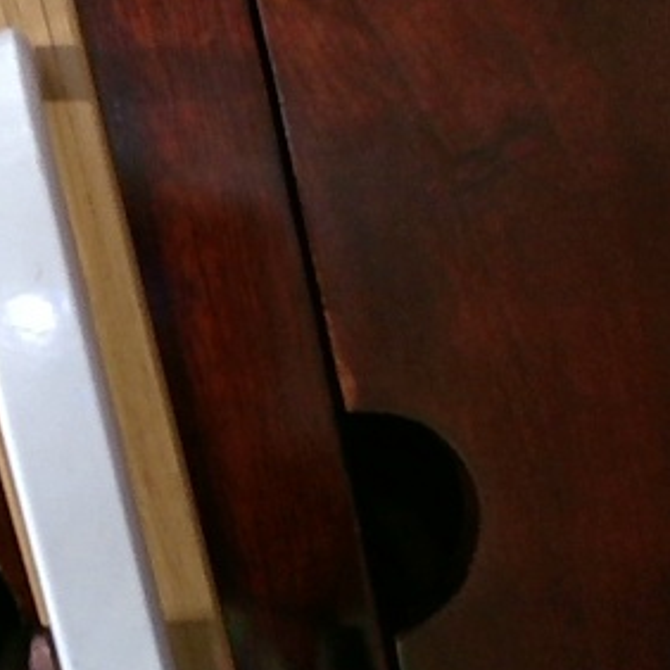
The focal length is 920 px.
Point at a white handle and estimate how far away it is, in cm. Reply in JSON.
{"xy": [8, 215], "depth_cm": 11.8}
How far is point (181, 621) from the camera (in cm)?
14.7
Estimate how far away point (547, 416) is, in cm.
16.1
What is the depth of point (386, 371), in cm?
15.8
